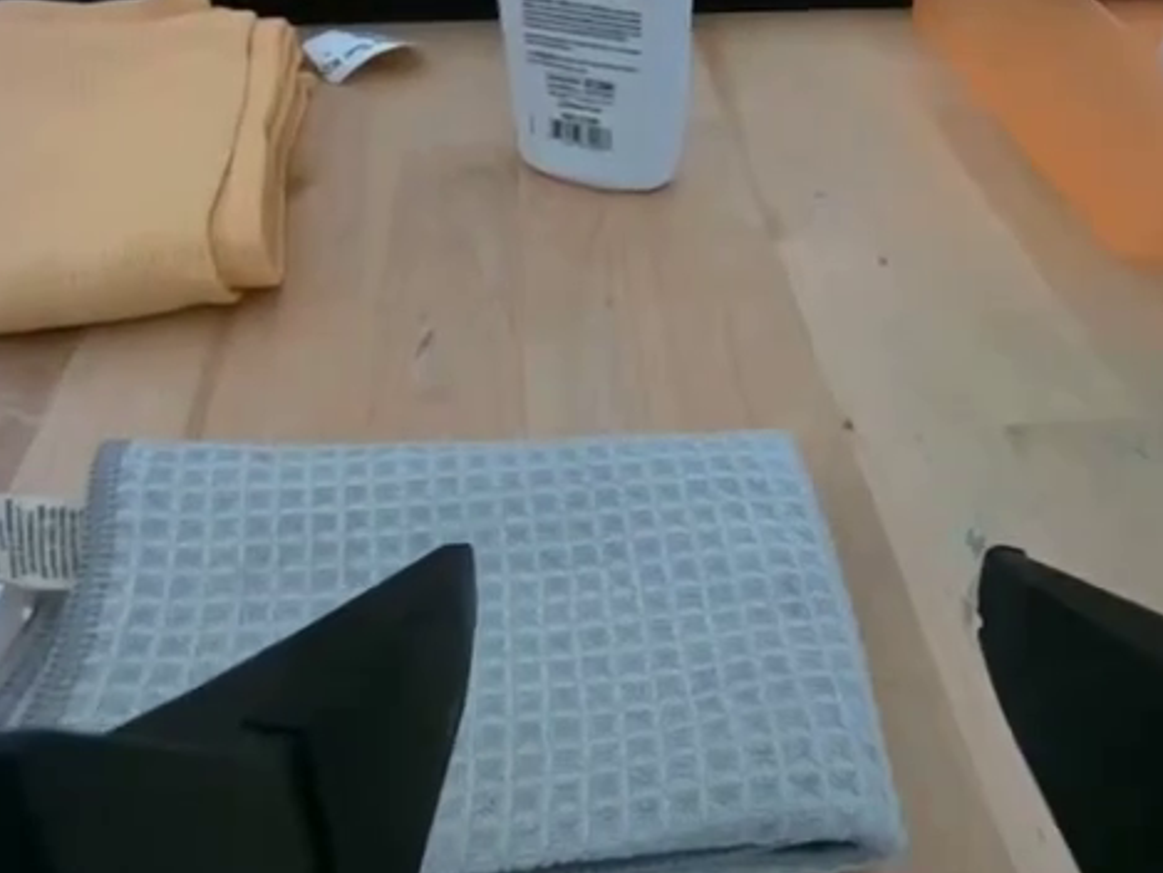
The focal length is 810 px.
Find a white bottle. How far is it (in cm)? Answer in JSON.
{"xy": [596, 43], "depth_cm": 27.8}
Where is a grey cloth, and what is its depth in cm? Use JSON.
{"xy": [668, 760], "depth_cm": 15.2}
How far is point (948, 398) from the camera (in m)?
0.25
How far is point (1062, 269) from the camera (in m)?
0.29
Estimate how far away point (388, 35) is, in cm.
40.8
